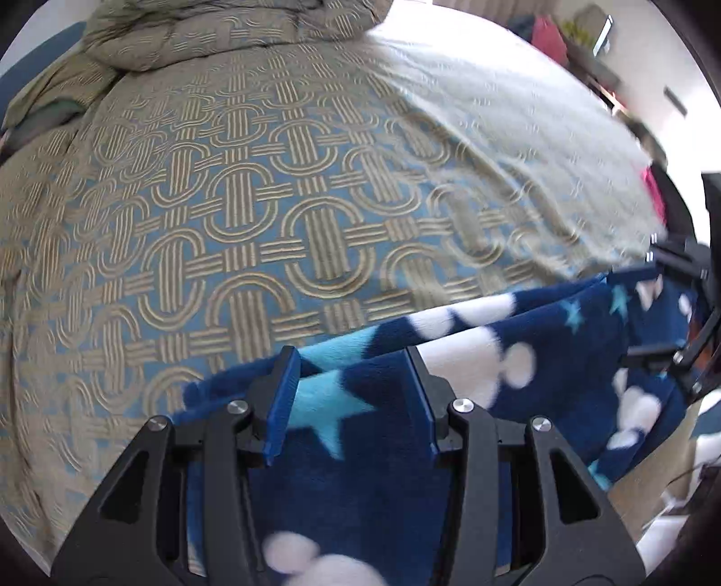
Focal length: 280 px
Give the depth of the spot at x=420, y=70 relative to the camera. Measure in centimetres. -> ~32.3 cm.
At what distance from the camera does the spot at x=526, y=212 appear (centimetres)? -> ~22.7 cm.
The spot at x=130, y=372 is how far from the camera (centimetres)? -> ~14.5 cm.
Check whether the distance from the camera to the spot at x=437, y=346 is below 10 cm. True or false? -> False.
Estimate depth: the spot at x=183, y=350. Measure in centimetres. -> ~15.7 cm.
